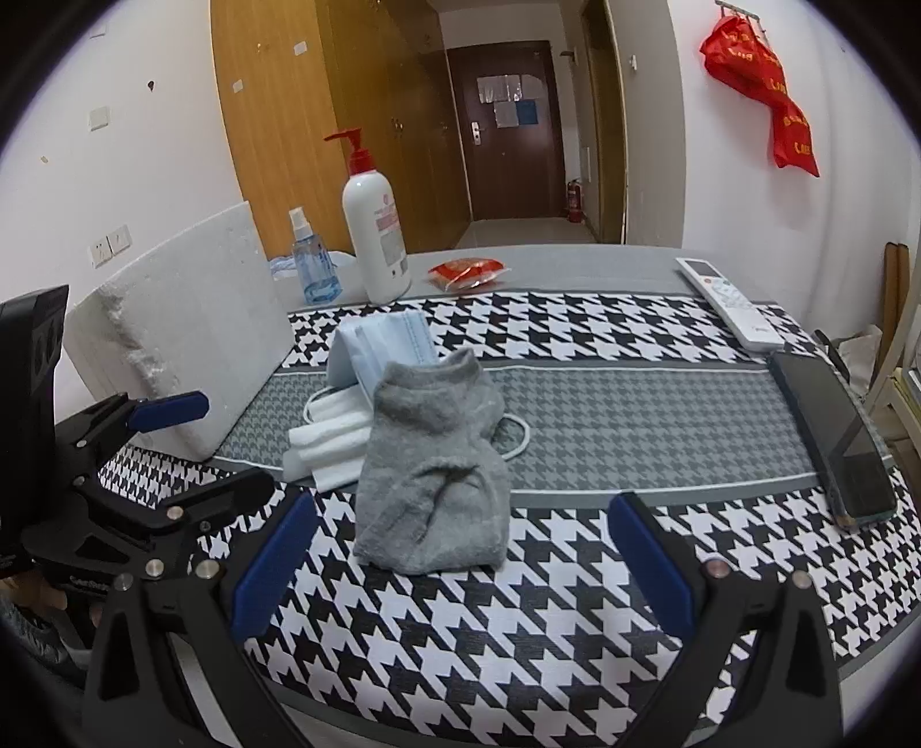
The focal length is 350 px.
<question>A point further along the ray from the white foam block at [179, 340] past the pump bottle at [377, 230] lies on which side of the pump bottle at [377, 230], left or right?
(1) right (2) left</question>
<answer>(1)</answer>
<question>From the camera's view, a person staring at the remote hears 'look at the blue spray bottle at [310, 263]'. Which way do they turn, left or right?
(1) right (2) left</question>
<answer>(2)</answer>
<question>Of the remote or the pump bottle at [377, 230], which would a right-moving sweep hit last?
(1) the remote (2) the pump bottle</question>
<answer>(1)</answer>
<question>Suppose scene points in front of the lens get negative z values. Which object's z is the minimum of the two, the remote or the blue spray bottle at [310, 263]?
(1) the blue spray bottle (2) the remote</question>
<answer>(1)</answer>
<question>Suppose the blue spray bottle at [310, 263] were placed in the grey sock at [432, 460]'s spot. Would it appear larger in the camera image than it does now?
(1) yes (2) no</question>
<answer>(1)</answer>
<question>Suppose the photo fades out column by column, beginning on the left. Is the blue spray bottle at [310, 263] gone before the middle of the picture?
(1) no (2) yes</question>
<answer>(2)</answer>
